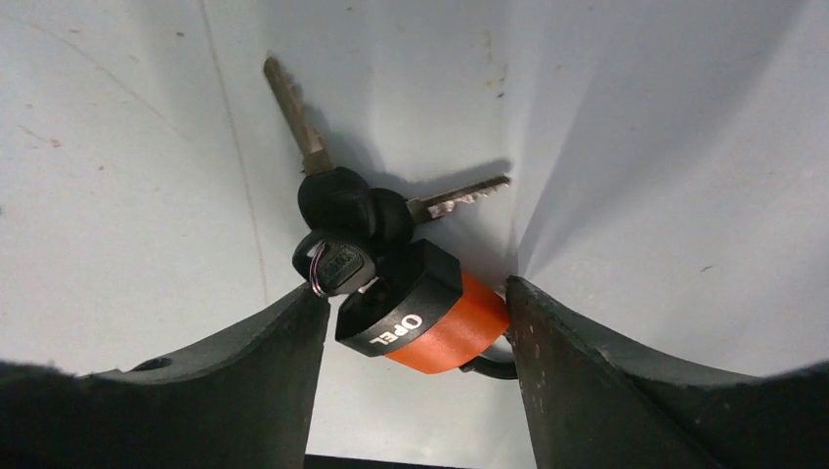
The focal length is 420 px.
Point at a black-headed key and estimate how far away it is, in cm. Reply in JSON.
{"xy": [335, 263], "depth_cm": 11.6}
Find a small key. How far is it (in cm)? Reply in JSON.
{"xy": [335, 197], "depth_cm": 11.3}
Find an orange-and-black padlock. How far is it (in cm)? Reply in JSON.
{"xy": [427, 318], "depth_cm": 12.2}
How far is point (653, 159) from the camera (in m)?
0.118
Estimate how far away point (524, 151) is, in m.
0.118
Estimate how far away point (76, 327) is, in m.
0.177
